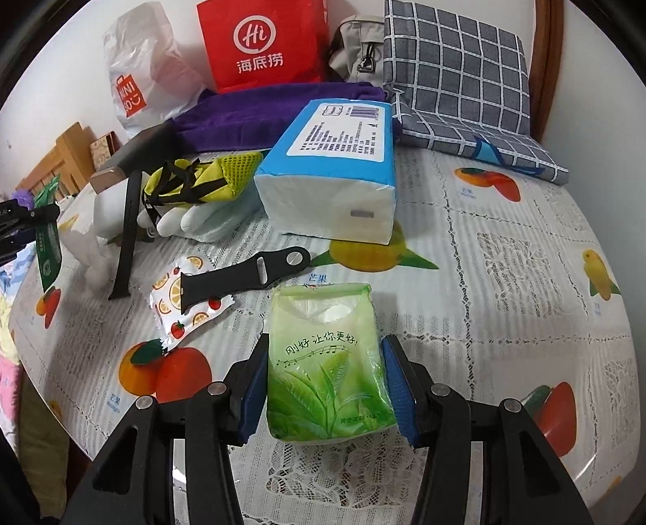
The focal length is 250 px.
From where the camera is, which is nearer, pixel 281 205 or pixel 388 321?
pixel 388 321

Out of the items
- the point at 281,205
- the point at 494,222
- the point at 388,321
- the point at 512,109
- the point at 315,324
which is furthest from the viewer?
the point at 512,109

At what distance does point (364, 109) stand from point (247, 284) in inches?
7.30

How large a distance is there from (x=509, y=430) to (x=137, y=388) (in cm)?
19.8

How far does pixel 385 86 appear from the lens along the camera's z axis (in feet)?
1.02

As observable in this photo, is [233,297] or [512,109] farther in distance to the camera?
[512,109]

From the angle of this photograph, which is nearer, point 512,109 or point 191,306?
point 191,306

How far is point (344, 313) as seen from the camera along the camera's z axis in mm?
115

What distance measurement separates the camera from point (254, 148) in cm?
28.9

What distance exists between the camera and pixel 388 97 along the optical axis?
0.31 meters

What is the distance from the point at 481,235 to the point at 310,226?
5.43 inches

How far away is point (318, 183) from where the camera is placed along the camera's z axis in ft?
0.48

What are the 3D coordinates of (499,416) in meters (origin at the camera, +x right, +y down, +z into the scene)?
(0.057, 0.049, 0.056)

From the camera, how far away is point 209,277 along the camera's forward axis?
0.534ft

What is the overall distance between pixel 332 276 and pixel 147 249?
176 millimetres

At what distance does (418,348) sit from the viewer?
0.425ft

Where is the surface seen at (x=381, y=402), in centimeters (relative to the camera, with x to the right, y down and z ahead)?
(2.4, 5.7, 9.0)

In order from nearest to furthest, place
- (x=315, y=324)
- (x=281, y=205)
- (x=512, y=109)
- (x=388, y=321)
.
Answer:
1. (x=315, y=324)
2. (x=388, y=321)
3. (x=281, y=205)
4. (x=512, y=109)

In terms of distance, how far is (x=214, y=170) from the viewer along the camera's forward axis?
0.569 ft

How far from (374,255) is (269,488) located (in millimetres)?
158

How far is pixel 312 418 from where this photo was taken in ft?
0.28

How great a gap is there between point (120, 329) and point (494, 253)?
0.990 feet

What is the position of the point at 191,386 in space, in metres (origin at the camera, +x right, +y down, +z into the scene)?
(-0.079, 0.073, 0.124)
